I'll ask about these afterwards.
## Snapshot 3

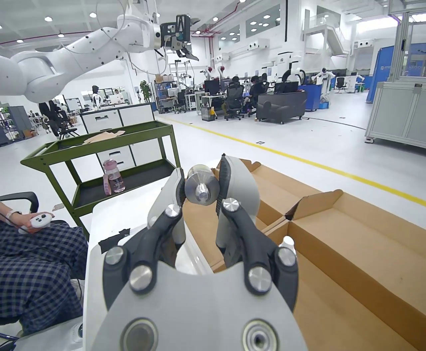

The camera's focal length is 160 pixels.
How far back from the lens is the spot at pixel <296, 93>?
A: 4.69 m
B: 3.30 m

B

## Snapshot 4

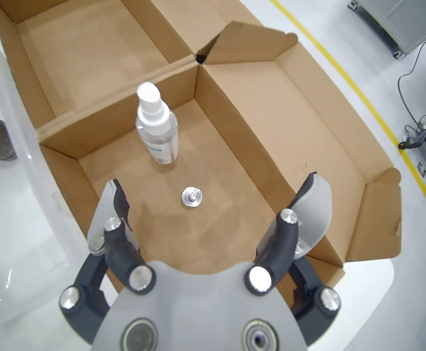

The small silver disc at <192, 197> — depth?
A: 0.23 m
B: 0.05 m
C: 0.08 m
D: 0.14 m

A

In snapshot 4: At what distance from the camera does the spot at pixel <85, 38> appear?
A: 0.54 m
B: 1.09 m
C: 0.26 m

C

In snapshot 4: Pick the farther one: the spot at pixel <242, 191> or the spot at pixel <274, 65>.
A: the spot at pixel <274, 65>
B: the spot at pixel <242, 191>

A

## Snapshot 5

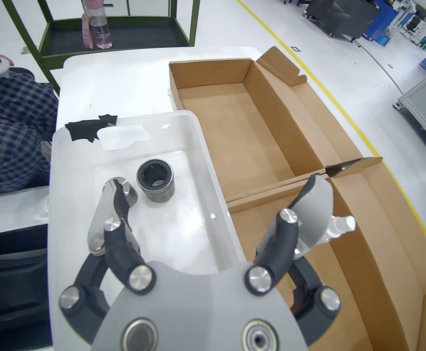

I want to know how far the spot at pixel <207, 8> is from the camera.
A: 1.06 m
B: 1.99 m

B

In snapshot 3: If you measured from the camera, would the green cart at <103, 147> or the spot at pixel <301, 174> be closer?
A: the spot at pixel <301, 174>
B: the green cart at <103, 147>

B

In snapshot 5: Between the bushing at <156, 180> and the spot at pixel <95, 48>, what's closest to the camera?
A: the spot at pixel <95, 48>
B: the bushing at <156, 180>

B

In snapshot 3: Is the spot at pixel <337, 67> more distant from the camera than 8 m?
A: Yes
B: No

B

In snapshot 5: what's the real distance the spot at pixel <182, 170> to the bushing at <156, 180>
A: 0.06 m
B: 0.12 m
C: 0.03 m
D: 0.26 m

A

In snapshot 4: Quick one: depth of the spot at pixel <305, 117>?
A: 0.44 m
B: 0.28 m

B

